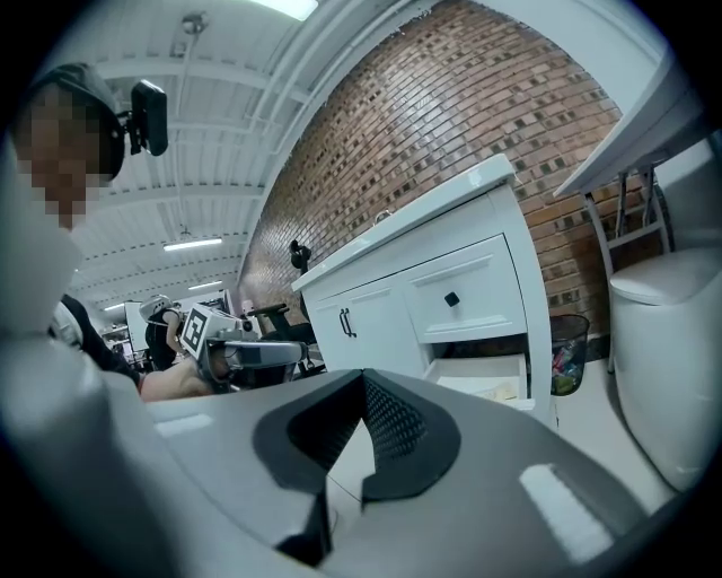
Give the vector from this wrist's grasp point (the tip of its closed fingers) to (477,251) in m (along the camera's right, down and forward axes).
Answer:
(0.256, -0.132, 0.218)

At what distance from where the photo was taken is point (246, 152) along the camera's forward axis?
68.51 inches

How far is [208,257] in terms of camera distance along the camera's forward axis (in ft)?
10.616

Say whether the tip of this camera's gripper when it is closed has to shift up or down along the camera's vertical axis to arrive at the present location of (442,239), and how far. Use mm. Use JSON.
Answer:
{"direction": "up", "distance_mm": 167}

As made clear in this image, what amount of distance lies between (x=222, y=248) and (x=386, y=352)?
4563 mm

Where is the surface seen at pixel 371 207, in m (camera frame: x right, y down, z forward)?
(0.059, -0.521, 1.045)

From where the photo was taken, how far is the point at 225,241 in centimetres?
323.4

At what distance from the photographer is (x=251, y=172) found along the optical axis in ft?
6.908

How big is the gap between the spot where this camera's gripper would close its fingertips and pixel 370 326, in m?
0.508

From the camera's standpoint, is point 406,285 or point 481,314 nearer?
point 481,314

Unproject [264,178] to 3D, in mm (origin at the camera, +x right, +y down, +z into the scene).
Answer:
(-1635, -1810, 2334)

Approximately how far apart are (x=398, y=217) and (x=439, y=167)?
1.955 ft

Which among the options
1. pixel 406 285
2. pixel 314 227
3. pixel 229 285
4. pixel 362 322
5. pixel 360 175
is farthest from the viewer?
pixel 229 285

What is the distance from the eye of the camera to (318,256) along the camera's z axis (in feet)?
5.134

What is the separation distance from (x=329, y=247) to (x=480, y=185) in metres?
1.272

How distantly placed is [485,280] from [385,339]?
14.29 inches

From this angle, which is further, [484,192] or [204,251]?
[204,251]

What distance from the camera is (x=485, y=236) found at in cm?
31.1

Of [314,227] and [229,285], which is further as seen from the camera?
[229,285]

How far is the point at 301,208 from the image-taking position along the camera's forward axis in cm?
164.2

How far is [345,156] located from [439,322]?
133.1cm

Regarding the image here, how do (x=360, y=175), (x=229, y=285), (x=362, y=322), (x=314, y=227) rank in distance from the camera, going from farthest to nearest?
(x=229, y=285), (x=314, y=227), (x=360, y=175), (x=362, y=322)

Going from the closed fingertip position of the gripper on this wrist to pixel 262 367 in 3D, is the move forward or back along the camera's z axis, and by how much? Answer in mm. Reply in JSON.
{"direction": "forward", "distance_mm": 68}

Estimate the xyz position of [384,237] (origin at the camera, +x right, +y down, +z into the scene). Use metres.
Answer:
(0.058, -0.135, 0.450)

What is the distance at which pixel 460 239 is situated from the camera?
350mm

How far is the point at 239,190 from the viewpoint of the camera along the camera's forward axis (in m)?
2.292

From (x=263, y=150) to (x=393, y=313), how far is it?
279.6cm
